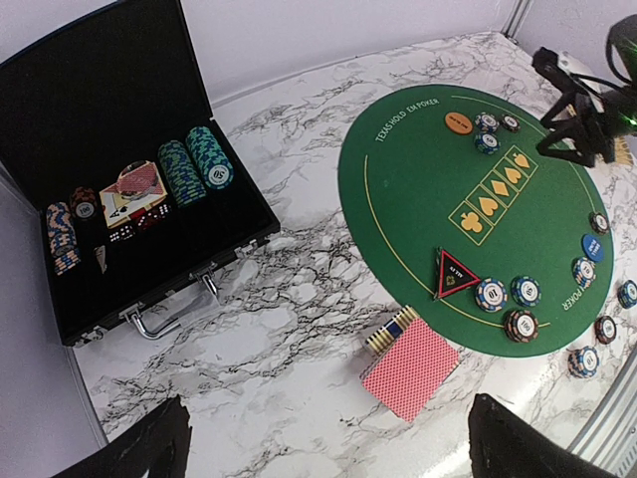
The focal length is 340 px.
1. How far does the spot at pixel (x=381, y=243) lie from the point of view of this shot? Tell me briefly.
Around 40.3 cm.
2. Which has the larger depth value, the spot at pixel (x=447, y=419) or the spot at pixel (x=155, y=453)? Answer in a sentence.
It would be the spot at pixel (x=447, y=419).
3. How far away does the spot at pixel (x=288, y=143) sit from the point where this was shot? Answer in a sentence.
I'd estimate 46.6 cm.
4. What's the distance to the spot at pixel (x=588, y=272) from the camera position? Answer in a sentence.
That's 38.9 cm.
